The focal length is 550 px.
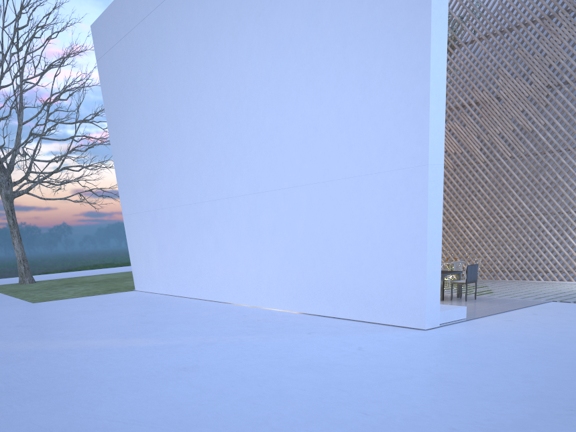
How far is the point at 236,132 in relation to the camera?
7.72m

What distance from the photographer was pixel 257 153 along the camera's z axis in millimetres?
7355

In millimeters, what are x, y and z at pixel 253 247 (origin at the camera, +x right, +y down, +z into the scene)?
(-451, 382, 7571)

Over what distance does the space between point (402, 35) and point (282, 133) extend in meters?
1.86

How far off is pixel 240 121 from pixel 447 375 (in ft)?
15.9

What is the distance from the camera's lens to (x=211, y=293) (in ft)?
28.4

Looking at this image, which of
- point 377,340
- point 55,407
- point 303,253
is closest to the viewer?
point 55,407

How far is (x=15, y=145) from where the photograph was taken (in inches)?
621

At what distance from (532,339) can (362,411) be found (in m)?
2.19

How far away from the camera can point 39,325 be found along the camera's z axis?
24.2ft

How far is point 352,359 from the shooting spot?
4.17 m

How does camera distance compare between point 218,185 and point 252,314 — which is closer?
point 252,314

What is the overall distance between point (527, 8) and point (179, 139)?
16.1 ft

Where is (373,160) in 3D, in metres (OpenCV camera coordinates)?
(0.80, -0.47, 5.71)

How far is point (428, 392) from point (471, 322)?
7.88 feet

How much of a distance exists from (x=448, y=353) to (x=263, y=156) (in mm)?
3780

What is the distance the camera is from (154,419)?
302cm

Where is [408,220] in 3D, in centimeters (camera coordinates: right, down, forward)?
(108, 4, 533)

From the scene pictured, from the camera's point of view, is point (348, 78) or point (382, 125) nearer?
point (382, 125)

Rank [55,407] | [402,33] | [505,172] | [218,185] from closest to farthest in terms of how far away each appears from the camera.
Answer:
1. [55,407]
2. [402,33]
3. [218,185]
4. [505,172]

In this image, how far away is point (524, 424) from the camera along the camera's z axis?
254 centimetres

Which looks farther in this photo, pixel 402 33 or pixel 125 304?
pixel 125 304

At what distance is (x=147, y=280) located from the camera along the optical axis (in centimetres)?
1079
